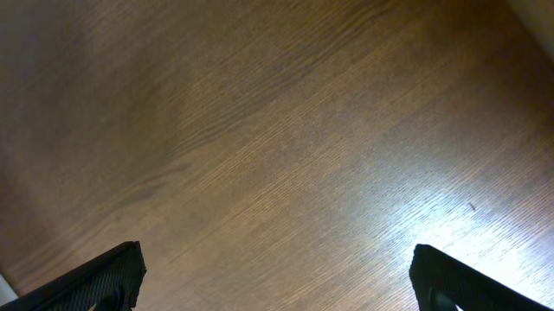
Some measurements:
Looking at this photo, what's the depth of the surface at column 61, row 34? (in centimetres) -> about 30.8 cm
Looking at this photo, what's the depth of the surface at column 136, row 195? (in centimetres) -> about 30.9 cm
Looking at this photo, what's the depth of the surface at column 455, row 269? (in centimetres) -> about 7.3 cm
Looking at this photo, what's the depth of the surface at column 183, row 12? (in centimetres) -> about 30.3 cm
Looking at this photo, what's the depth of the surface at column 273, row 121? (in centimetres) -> about 30.3 cm
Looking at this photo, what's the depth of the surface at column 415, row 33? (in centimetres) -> about 29.6 cm
